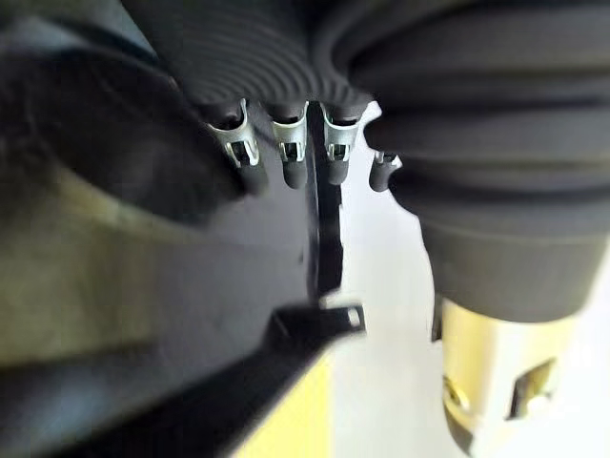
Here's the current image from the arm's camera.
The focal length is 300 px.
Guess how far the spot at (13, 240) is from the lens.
Around 0.089 meters.
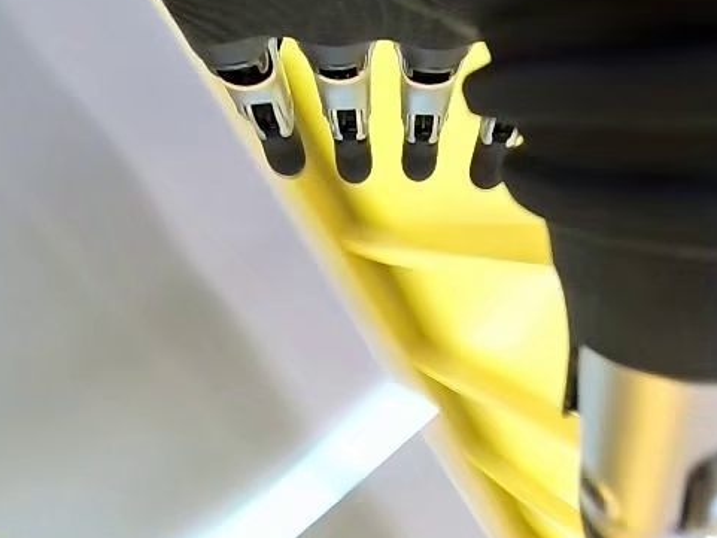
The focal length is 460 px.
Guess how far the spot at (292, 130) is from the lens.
Around 0.164 meters.
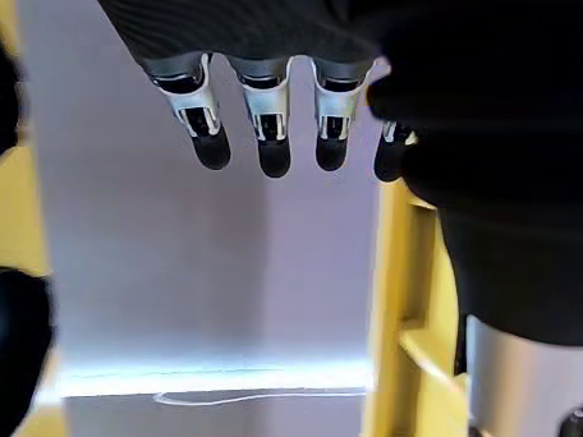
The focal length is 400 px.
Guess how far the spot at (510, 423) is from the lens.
Around 0.067 meters.
